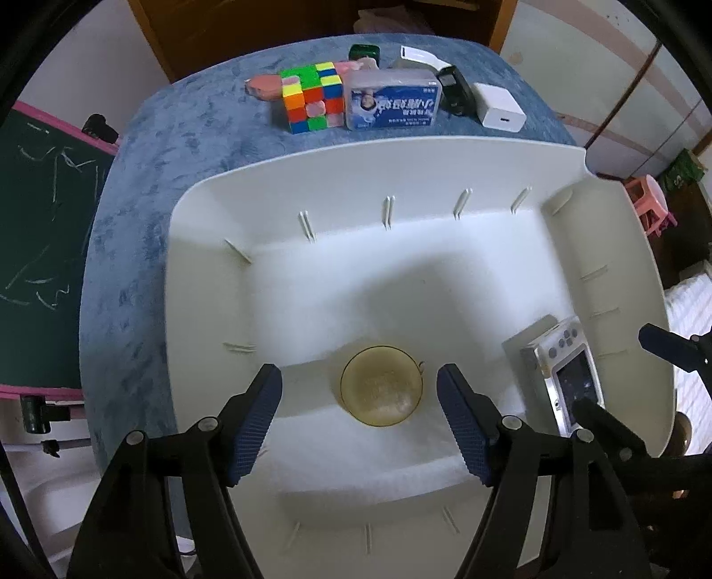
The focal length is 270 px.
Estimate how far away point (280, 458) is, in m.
0.164
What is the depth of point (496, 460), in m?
0.061
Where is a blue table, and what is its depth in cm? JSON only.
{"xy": [187, 134], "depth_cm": 24.3}
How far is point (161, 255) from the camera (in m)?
0.205
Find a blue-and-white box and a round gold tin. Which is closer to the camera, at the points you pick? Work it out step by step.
Blue-and-white box: at (394, 105), depth ≈ 20.2 cm
Round gold tin: at (382, 385), depth ≈ 16.3 cm
Comparison: 16.3 < 20.2
Closer: round gold tin
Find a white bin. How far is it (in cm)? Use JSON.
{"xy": [312, 178], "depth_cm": 14.1}
